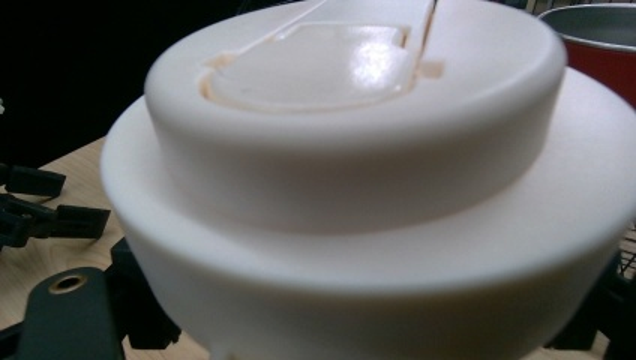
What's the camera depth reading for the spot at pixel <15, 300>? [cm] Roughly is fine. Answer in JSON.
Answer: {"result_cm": 22}
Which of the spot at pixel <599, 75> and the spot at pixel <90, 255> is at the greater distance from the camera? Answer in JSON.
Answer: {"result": "spot at pixel <90, 255>"}
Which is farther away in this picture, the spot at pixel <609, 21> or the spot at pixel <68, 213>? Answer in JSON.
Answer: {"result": "spot at pixel <68, 213>"}
